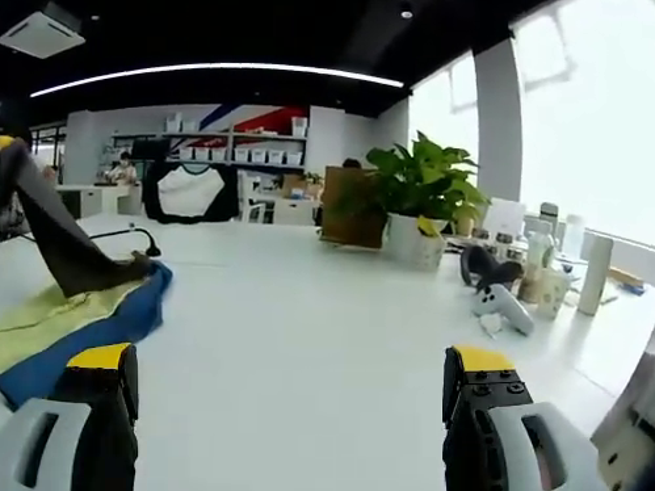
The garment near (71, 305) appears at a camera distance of 0.254 metres.
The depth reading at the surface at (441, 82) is 3.028 metres.
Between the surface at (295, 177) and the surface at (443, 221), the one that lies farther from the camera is the surface at (295, 177).
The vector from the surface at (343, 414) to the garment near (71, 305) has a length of 0.373 metres.
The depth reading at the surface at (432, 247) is 0.679 metres.
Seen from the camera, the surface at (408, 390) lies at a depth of 0.247 metres.
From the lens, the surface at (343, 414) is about 0.212 metres away.
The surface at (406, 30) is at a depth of 2.302 metres.
